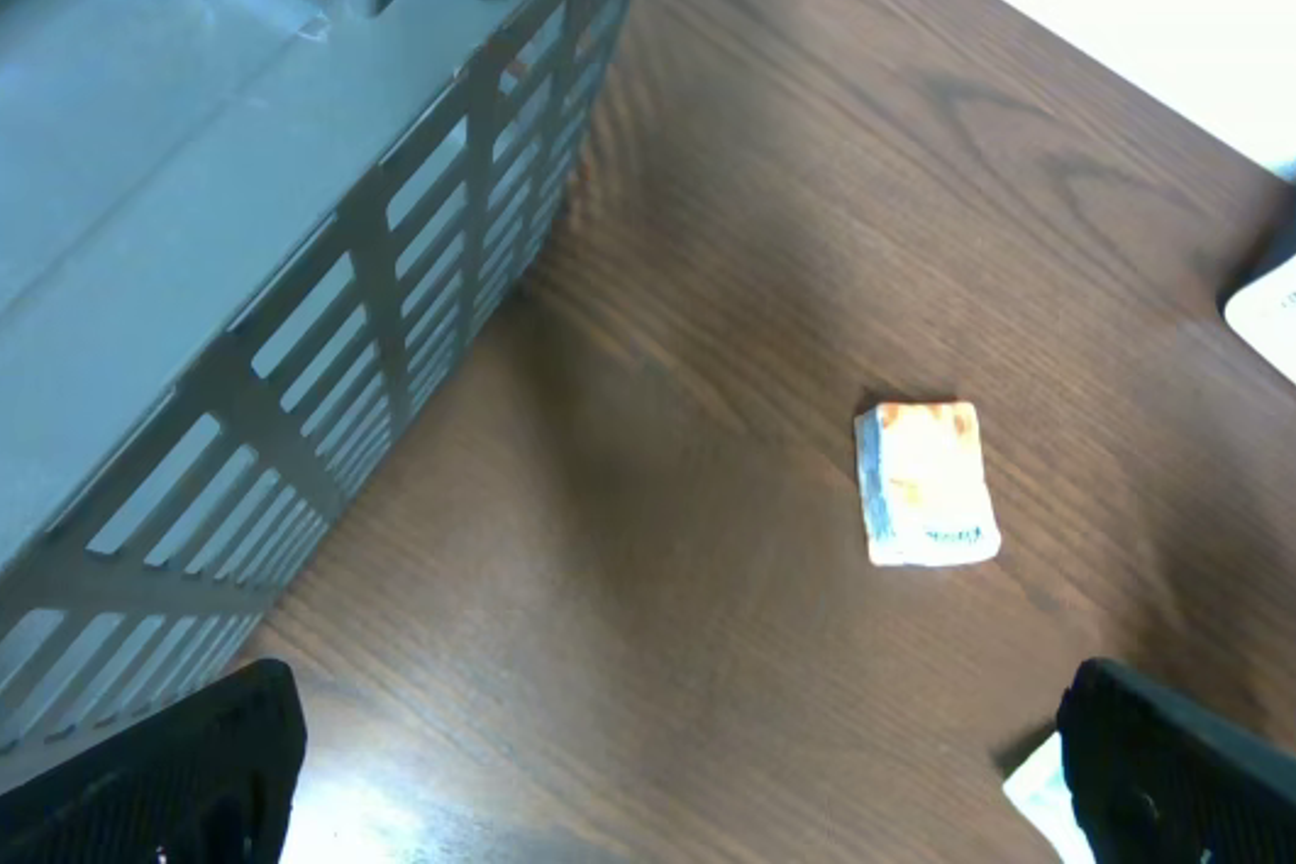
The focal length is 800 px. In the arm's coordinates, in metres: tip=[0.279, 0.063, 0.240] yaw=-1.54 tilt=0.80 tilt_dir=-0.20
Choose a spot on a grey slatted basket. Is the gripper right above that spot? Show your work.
Grey slatted basket: pixel (96, 623)
Where the gripper would land: (526, 691)
Offset right in the picture ≈ -0.093 m
Offset up in the picture ≈ 0.012 m
Picture right, in the arm's axes = (cos(yaw), sin(yaw)) = (cos(-1.54), sin(-1.54)) = (0.031, -1.000)
Picture up, in the arm's axes = (-sin(yaw), cos(yaw)) = (1.000, 0.031)
Move = offset right × picture right + offset up × picture up = -0.093 × (0.031, -1.000) + 0.012 × (1.000, 0.031) = (0.009, 0.093) m
Goal = tip + move = (0.279, 0.063) + (0.009, 0.093) = (0.288, 0.156) m
Distance to move = √(0.009² + 0.093²) = 0.093 m
Lined up (within 0.02 m)? 0.093 ≥ 0.02, so no
